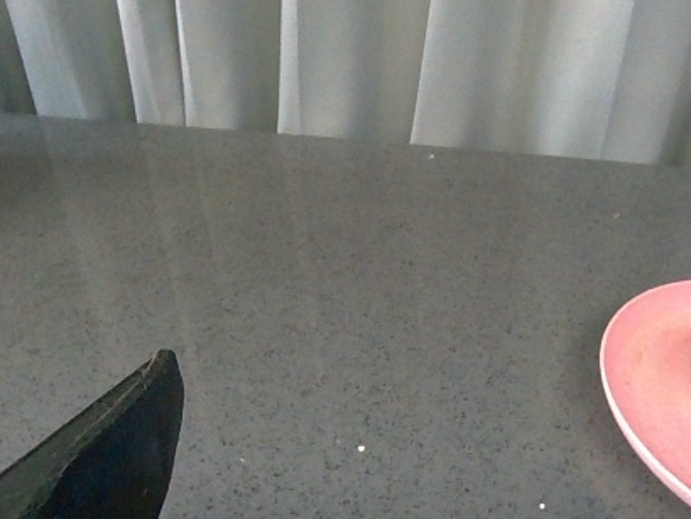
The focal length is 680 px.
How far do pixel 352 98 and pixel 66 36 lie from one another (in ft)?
1.059

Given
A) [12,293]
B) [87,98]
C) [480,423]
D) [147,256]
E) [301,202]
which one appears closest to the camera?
[480,423]

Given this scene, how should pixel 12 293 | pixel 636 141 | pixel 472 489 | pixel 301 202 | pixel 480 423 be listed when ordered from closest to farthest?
pixel 472 489, pixel 480 423, pixel 12 293, pixel 301 202, pixel 636 141

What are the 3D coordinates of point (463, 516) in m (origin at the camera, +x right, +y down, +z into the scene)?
(0.062, 0.133, 0.351)

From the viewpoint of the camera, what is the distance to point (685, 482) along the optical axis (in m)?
0.332

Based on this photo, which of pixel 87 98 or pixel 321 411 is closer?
pixel 321 411

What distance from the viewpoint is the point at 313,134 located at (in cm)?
75.6

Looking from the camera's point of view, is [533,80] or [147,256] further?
[533,80]

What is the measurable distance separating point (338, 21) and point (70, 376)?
0.420 meters

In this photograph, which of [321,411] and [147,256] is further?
[147,256]

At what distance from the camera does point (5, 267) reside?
1.840 ft

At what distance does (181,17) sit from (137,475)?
0.677 meters

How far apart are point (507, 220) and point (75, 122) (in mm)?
534

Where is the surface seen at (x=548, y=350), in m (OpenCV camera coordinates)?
(0.138, 0.062, 0.455)

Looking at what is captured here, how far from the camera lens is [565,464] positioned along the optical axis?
0.376 meters

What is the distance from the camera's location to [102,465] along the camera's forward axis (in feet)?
0.262

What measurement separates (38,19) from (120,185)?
0.751 ft

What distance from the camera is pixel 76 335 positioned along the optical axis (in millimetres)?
485

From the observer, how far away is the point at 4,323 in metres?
0.499

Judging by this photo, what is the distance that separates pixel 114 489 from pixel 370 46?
2.165ft

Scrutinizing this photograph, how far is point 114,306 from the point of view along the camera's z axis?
512 millimetres

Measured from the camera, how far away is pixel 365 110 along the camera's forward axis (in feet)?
2.420

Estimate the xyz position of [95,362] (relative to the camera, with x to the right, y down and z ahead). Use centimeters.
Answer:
(-16.6, 6.8, 46.1)
